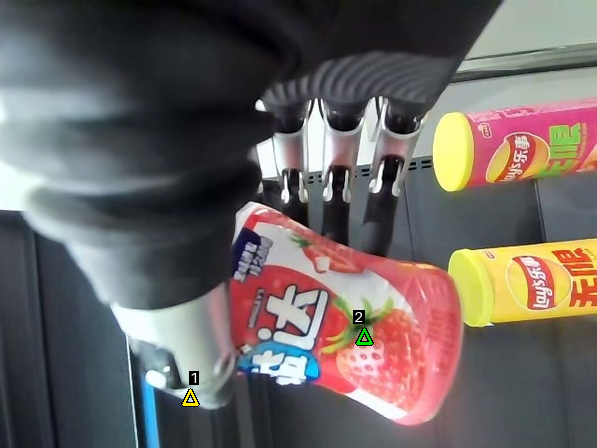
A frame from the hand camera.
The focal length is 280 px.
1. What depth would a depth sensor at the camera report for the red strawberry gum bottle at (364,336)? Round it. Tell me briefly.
Roughly 4 in.
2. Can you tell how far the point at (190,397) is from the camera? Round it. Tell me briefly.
Somewhere near 3 in.
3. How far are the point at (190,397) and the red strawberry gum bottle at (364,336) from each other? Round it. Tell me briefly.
Best guess: 2 in.
